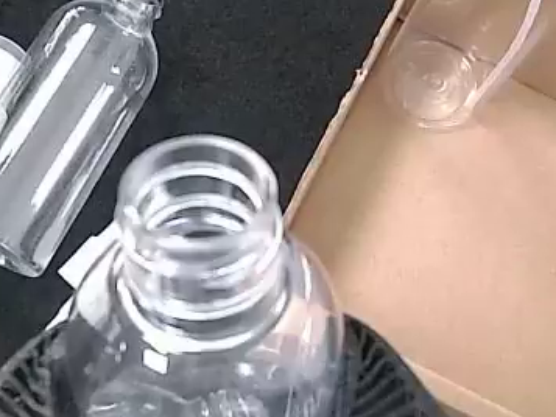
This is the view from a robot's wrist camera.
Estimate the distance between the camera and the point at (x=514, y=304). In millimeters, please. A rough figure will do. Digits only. 259
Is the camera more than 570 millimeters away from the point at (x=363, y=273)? no
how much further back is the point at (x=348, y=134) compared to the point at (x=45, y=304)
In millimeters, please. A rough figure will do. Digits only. 38
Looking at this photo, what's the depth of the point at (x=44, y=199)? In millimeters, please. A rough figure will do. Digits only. 225
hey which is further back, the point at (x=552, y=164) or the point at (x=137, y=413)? point at (x=552, y=164)
